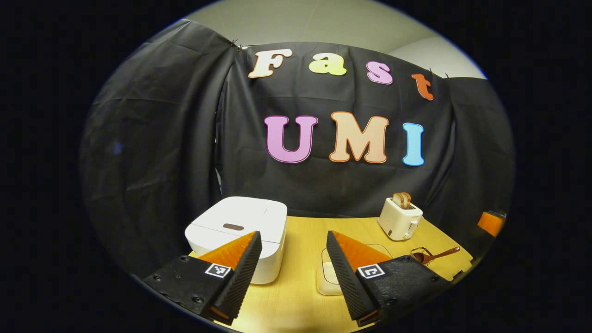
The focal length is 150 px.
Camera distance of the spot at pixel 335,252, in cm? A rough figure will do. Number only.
11
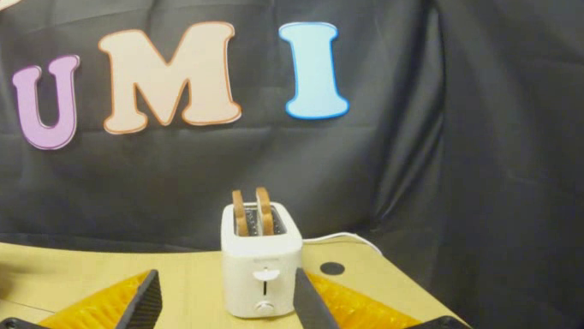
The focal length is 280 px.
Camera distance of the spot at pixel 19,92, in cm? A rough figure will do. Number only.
51
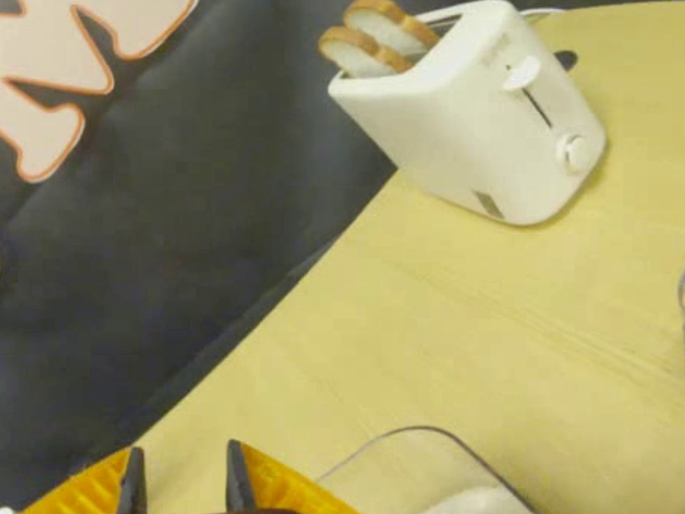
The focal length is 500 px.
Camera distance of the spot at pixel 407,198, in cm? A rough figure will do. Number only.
64
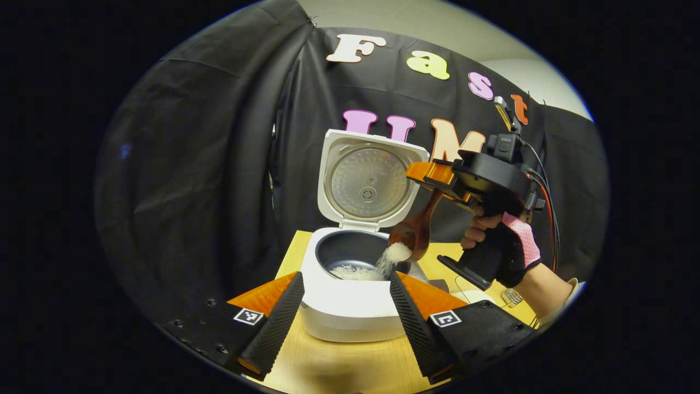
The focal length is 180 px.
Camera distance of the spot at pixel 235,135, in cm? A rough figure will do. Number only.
46
